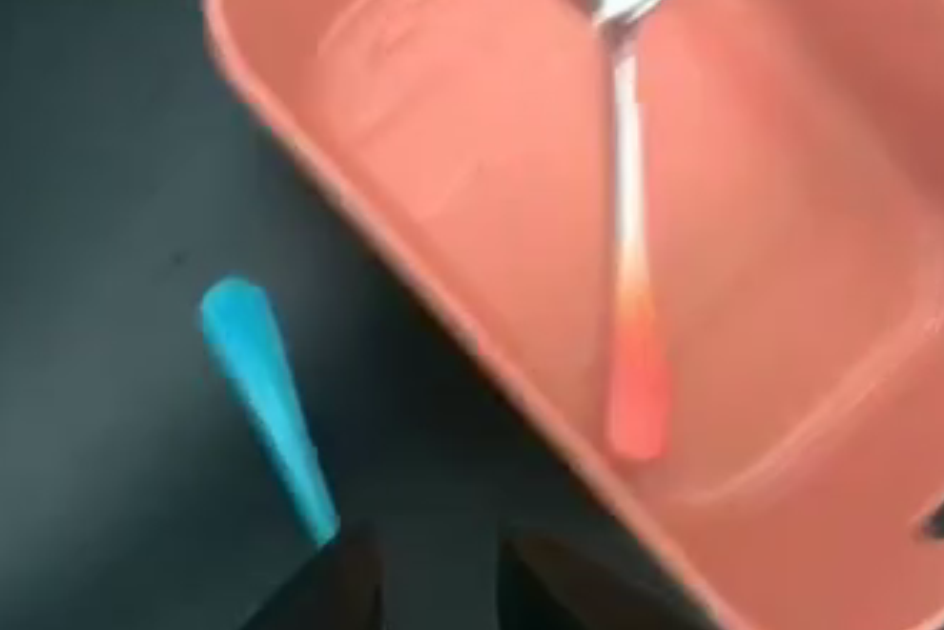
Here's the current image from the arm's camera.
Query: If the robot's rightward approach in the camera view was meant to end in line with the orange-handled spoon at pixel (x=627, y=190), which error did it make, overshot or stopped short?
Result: stopped short
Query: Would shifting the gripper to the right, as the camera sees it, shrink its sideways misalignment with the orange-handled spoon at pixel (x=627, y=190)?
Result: yes
